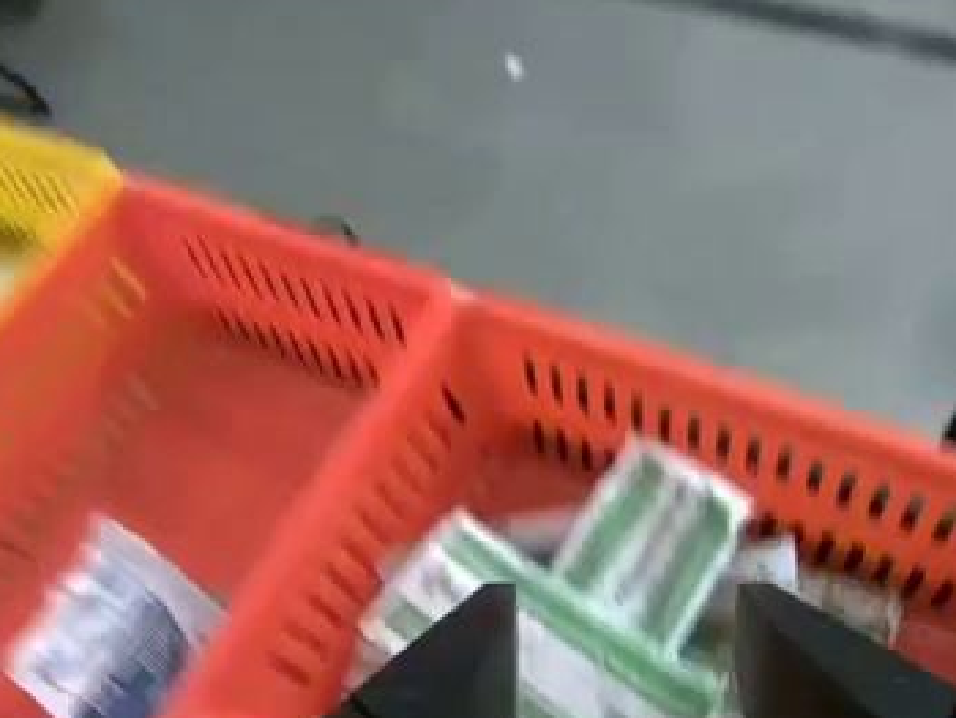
sideways and vertical correction to aim the gripper at the blue-centred packet? A rough figure will do. Use a full sentence.

The gripper is lined up with the blue-centred packet once it moves 5 inches left and 2 inches down.

If the hand keeps moving straight where it points, how far until the fingertips are level with the blue-centred packet? A rough figure will do. Use a full sentence.

Projected onto the approach axis, the distance from the fingertips to the blue-centred packet comes to 4 inches.

